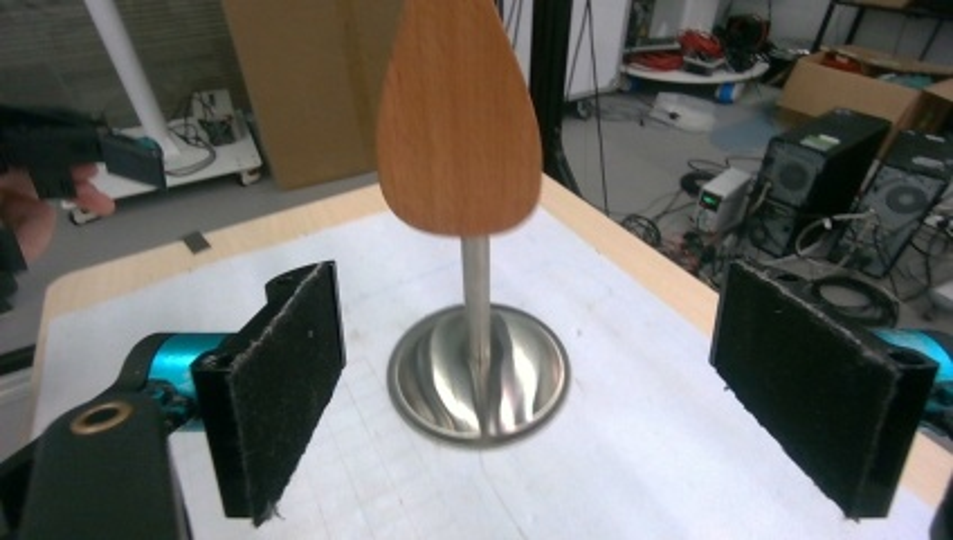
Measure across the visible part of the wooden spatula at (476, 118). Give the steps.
True size ~ 6.7 cm
Edge pixels: (378, 118), (533, 118)
Apparent size = 533 - 378 = 155 px
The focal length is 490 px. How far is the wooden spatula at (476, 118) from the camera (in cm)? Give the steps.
Distance = focal length * true size / apparent size = 490 * 6.7 / 155 = 21.2 cm
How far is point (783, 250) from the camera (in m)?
1.499
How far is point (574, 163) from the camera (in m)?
2.074
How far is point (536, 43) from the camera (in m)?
1.344
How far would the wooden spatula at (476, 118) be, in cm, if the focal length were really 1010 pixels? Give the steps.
Distance = focal length * true size / apparent size = 1010 * 6.7 / 155 = 43.7 cm
